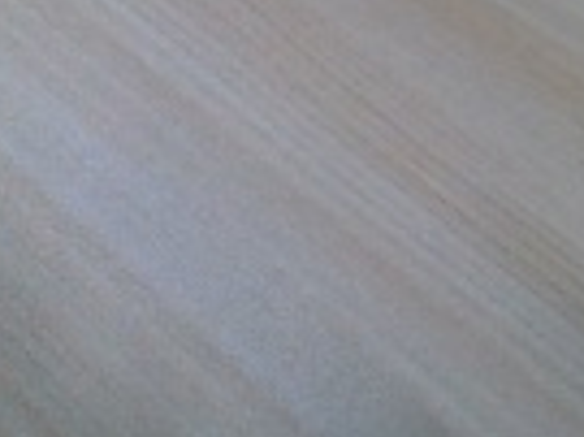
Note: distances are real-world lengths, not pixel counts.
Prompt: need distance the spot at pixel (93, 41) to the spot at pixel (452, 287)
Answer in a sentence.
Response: Measured point to point, the spot at pixel (93, 41) and the spot at pixel (452, 287) are 2.7 in apart.

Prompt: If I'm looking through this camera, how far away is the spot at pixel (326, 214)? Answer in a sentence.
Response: The distance from the camera to the spot at pixel (326, 214) comes out to 5.5 in.

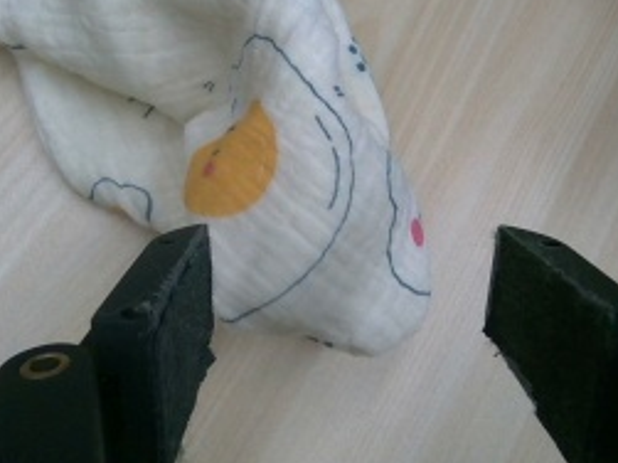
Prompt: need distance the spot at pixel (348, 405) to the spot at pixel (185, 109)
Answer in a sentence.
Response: Measured point to point, the spot at pixel (348, 405) and the spot at pixel (185, 109) are 4.5 in apart.

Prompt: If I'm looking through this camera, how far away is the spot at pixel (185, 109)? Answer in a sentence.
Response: The distance from the camera to the spot at pixel (185, 109) comes out to 6.5 in.

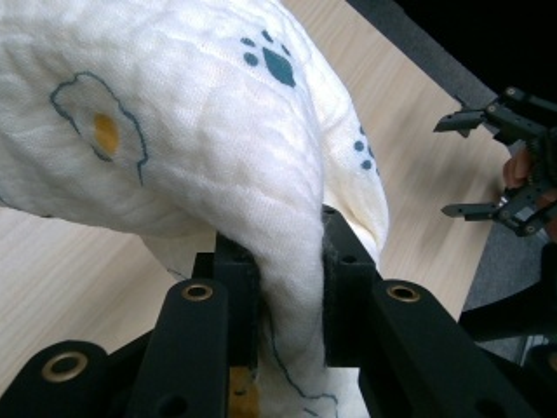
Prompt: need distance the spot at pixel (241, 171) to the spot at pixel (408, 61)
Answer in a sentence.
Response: Measured point to point, the spot at pixel (241, 171) and the spot at pixel (408, 61) are 18.2 in apart.

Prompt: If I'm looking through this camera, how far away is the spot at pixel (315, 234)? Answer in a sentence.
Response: The distance from the camera to the spot at pixel (315, 234) comes out to 3.3 in.

